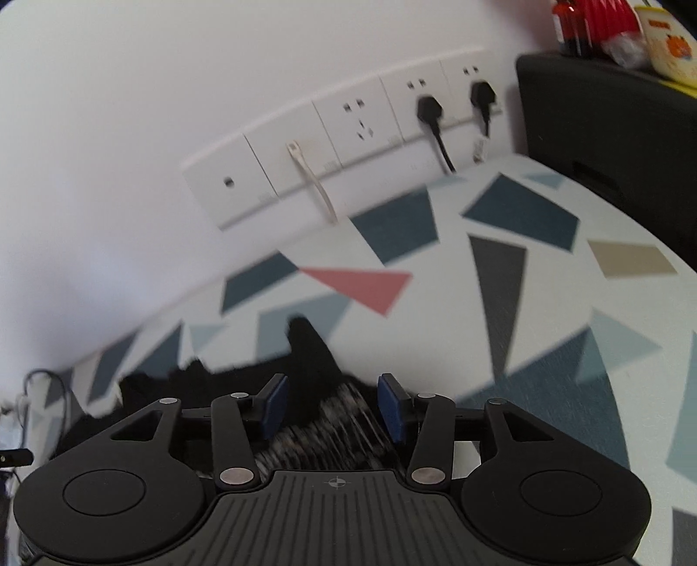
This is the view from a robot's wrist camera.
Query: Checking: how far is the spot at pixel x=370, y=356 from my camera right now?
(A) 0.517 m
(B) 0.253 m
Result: B
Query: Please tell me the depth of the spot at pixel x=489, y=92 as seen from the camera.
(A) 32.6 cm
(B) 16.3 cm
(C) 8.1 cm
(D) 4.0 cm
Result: A
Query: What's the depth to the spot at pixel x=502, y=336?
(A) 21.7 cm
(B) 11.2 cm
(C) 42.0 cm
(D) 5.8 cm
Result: A
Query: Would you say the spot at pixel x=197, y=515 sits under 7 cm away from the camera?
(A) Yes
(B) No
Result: A
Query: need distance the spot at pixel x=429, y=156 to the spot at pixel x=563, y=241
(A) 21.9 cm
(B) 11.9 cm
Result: A
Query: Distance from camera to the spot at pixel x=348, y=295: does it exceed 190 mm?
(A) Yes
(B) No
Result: A
